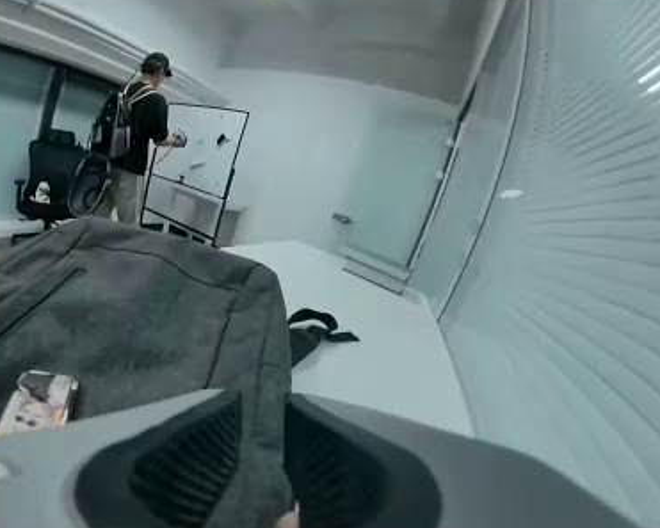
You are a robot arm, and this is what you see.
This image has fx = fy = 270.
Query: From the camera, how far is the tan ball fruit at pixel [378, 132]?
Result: This photo doesn't show any tan ball fruit.
Query: What is the depth value of the white table at pixel [379, 333]?
Result: 0.55 m
Query: Locate any bag and estimate the distance from the camera (metres).
Result: [123, 296], 0.22 m
